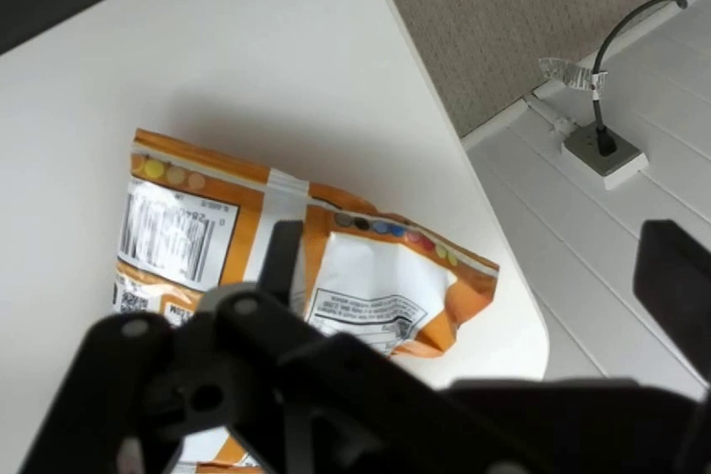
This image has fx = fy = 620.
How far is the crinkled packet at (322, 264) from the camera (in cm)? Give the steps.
Real span ~ 12.9 cm
Edges: (125, 219), (487, 303)
Apparent span = sqrt((487 - 125)**2 + (303 - 219)**2) = 372 px
Depth = focal length * real span / apparent span = 620 * 12.9 / 372 = 21.5 cm
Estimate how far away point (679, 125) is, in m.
0.99
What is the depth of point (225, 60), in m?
0.19
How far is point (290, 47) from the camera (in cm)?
19.7
